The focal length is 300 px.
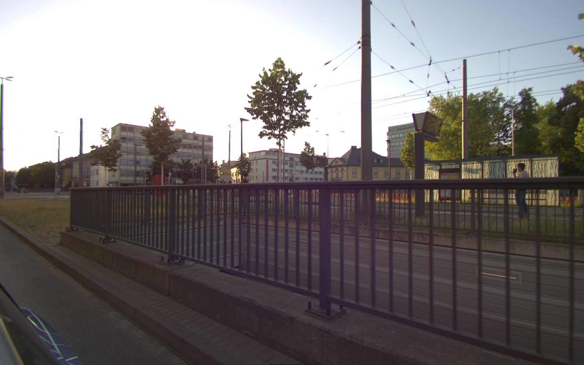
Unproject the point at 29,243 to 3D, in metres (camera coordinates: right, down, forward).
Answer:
(-6.69, 1.56, 7.86)

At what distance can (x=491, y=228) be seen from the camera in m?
7.23

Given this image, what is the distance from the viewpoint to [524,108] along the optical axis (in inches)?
2017

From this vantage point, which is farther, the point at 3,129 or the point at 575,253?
the point at 3,129

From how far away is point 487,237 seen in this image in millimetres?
6001

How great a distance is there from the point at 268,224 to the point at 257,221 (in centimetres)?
46

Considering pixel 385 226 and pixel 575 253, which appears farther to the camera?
pixel 385 226

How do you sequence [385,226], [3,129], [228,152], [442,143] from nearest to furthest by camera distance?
[385,226]
[3,129]
[442,143]
[228,152]

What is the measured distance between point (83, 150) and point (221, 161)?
29.1 metres

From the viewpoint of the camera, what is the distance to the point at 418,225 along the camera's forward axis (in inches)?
314

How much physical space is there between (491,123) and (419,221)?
208 feet

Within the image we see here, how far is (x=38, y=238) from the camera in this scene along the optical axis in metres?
8.67

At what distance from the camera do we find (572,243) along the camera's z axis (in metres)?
5.39

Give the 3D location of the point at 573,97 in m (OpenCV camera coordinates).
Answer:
(44.75, -12.83, 47.54)

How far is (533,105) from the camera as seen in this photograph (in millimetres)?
51555

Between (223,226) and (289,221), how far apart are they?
2336 millimetres

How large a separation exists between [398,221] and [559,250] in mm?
3817

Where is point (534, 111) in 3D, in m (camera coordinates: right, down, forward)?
(41.95, -11.58, 51.54)

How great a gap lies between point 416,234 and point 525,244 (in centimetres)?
194

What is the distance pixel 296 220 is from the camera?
940 centimetres

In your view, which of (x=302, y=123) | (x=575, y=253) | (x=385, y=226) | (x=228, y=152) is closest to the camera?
(x=575, y=253)

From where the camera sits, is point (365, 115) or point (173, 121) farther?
point (173, 121)

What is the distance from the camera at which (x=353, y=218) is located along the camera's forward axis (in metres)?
9.32
